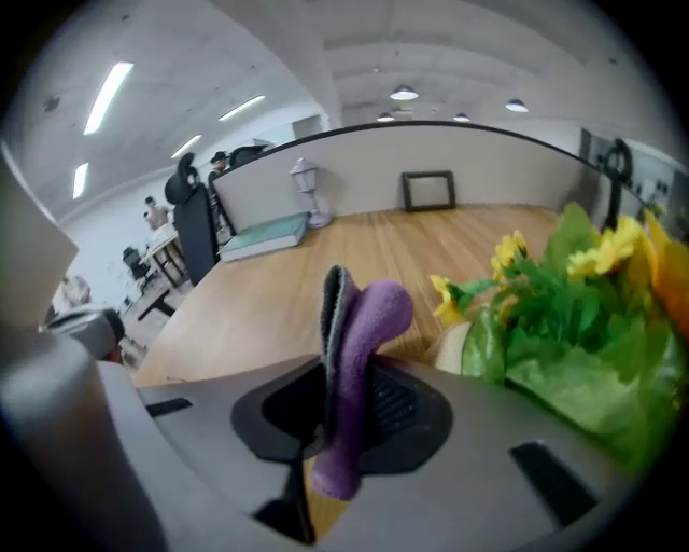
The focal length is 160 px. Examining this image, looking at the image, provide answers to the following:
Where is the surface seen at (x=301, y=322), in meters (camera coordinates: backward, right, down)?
(-0.201, -0.056, 0.066)

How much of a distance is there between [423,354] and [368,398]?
0.087 m

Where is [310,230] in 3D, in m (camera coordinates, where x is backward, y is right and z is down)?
(-0.454, -0.099, -0.120)

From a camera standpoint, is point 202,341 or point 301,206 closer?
point 202,341

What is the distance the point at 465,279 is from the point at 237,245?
0.520 metres

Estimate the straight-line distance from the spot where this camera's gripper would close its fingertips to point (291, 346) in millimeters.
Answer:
96

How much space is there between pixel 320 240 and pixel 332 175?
20.5 cm

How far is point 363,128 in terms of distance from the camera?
34.0 centimetres

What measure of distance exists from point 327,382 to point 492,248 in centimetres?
34.6

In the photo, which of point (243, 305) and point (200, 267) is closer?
point (243, 305)

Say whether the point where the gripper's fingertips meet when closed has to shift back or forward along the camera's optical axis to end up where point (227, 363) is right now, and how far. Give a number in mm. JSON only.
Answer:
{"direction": "forward", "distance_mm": 58}

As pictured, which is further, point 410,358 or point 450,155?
point 450,155

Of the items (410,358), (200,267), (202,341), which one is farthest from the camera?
(200,267)

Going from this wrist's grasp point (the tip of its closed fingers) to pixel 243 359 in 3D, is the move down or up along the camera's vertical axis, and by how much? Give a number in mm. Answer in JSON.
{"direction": "down", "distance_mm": 56}

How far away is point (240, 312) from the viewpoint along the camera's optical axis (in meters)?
0.236

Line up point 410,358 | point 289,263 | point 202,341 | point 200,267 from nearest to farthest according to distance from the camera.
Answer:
point 410,358 < point 202,341 < point 289,263 < point 200,267

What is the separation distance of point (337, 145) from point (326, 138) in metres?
0.034

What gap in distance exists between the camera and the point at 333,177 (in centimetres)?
42.4

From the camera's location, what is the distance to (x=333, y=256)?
0.317m

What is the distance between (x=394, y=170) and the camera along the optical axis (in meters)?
0.402

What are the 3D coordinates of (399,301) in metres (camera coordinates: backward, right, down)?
(-0.097, 0.034, 0.018)

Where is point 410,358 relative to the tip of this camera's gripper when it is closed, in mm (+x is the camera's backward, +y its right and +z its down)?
(-36, 72, 32)

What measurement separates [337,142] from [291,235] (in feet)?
0.915

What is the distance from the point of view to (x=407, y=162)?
1.255 ft

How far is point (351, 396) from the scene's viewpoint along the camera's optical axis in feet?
0.260

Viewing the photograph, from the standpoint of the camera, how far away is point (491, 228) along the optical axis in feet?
0.975

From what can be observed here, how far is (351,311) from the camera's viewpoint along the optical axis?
0.096m
